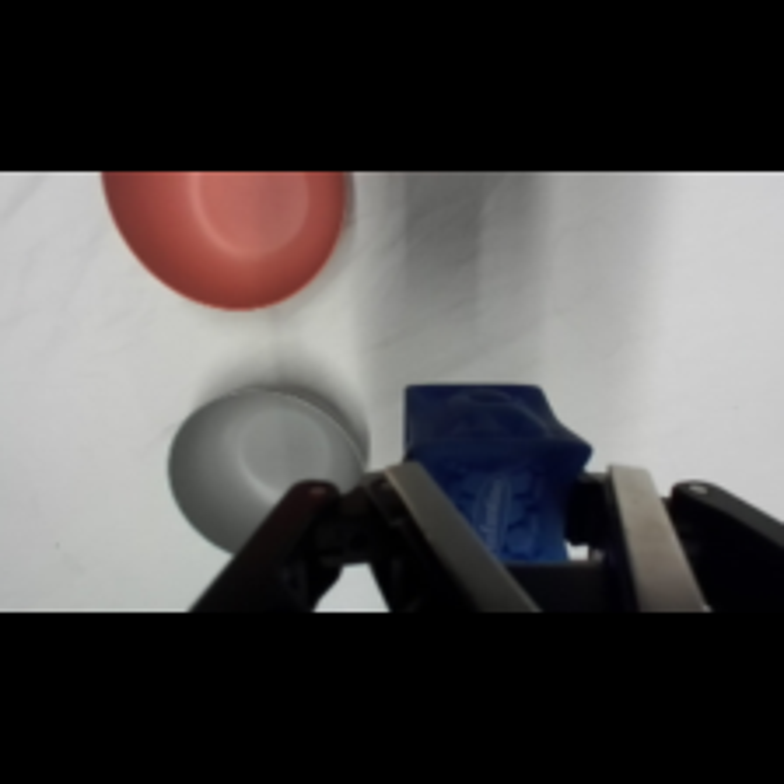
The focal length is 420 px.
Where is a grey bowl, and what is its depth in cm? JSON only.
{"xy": [239, 456], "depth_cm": 42.0}
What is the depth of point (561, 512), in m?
0.127
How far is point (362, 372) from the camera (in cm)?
39.4
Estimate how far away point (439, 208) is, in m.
0.347
